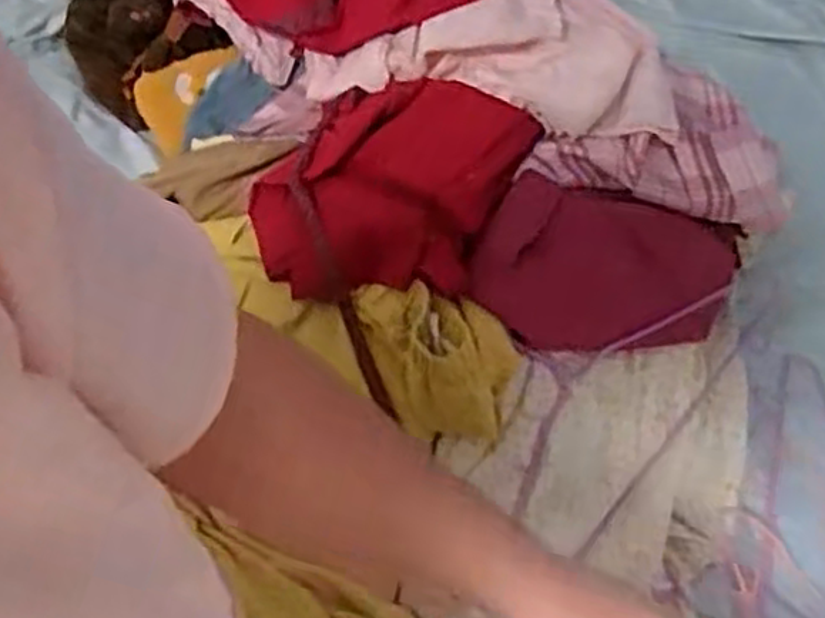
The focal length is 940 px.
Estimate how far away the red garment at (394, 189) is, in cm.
87.6
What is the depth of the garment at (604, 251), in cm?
85.4
